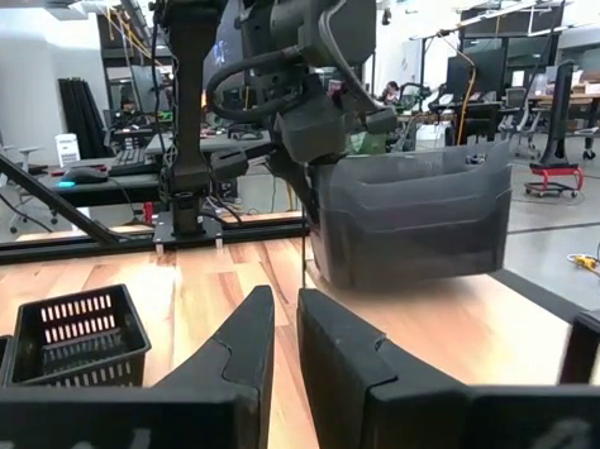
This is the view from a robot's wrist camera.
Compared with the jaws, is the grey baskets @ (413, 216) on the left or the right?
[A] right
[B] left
A
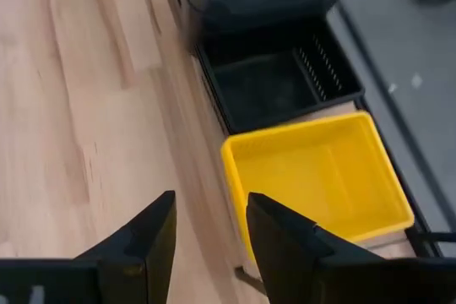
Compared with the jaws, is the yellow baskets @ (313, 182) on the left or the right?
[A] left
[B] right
B
